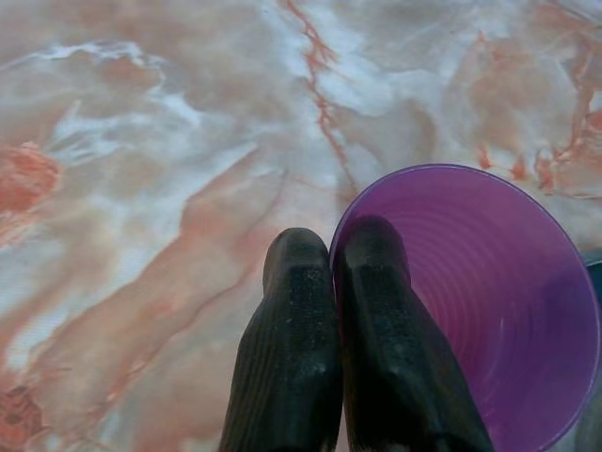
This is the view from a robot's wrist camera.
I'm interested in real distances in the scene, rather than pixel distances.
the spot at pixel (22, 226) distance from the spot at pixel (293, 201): 134 mm
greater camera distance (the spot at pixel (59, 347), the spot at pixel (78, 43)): the spot at pixel (78, 43)
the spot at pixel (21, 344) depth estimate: 155 mm
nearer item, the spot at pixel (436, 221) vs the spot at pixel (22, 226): the spot at pixel (436, 221)
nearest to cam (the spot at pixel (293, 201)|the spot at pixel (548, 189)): the spot at pixel (293, 201)
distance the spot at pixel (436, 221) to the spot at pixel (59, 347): 159 mm
